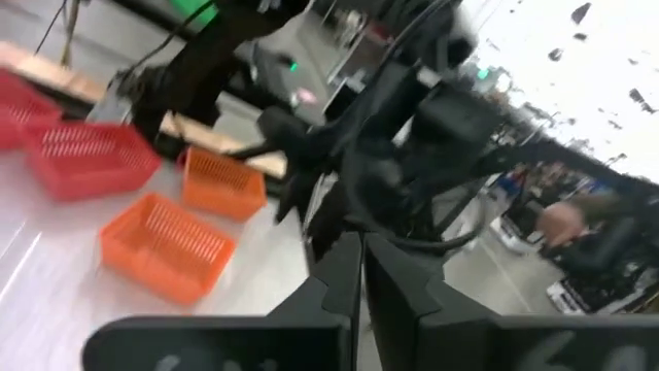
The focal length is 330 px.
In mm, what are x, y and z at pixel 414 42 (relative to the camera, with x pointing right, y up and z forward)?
(77, 137, 312)

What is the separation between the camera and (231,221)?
61.5cm

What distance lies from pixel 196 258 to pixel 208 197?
0.382 ft

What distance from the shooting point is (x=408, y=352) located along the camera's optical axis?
0.06 m

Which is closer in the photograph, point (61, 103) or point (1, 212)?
point (1, 212)

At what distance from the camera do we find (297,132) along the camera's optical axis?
0.32 metres

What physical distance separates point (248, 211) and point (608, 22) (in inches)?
174.60

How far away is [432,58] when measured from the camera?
0.31m

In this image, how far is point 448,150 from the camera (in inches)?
11.99

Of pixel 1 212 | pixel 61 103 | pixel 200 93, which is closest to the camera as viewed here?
pixel 1 212

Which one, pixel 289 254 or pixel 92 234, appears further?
pixel 289 254

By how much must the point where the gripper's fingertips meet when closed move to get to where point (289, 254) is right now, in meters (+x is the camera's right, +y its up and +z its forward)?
(-0.092, -0.108, 0.535)

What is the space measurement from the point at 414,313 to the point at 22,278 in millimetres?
469

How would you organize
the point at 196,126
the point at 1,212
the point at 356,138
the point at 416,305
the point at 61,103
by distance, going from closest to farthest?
the point at 416,305 < the point at 356,138 < the point at 1,212 < the point at 61,103 < the point at 196,126

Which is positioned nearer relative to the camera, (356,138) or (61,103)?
(356,138)

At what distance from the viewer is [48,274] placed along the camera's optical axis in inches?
14.86

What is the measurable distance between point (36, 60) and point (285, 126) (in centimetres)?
63.5

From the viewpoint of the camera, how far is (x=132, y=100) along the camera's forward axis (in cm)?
60.7

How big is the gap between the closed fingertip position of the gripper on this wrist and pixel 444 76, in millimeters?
255

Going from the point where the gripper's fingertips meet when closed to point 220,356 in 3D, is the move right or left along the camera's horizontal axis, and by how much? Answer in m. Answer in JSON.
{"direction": "left", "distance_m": 0.022}

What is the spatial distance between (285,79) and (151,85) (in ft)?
2.16

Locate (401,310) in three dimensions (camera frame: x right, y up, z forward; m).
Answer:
(0.014, -0.025, 0.067)

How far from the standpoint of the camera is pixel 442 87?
1.021 ft

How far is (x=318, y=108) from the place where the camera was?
4.055 ft

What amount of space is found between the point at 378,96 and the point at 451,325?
302 mm

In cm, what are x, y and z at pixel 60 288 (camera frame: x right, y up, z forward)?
(-30.8, -11.3, 37.3)

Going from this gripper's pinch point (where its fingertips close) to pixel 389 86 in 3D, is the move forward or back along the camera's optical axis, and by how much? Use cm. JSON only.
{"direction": "forward", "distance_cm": 21.5}
